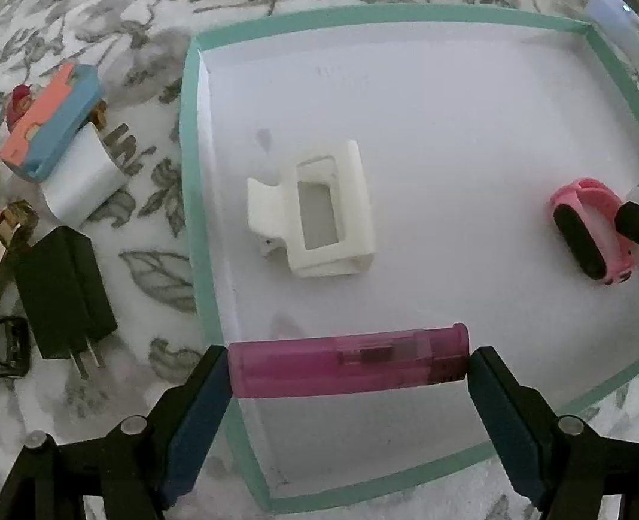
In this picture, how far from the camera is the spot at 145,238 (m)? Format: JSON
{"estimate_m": 0.170}
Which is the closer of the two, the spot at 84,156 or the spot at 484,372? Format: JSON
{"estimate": "spot at 484,372"}
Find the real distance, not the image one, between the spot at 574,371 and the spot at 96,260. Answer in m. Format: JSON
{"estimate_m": 0.250}
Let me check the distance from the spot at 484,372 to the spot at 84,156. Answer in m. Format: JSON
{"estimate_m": 0.197}
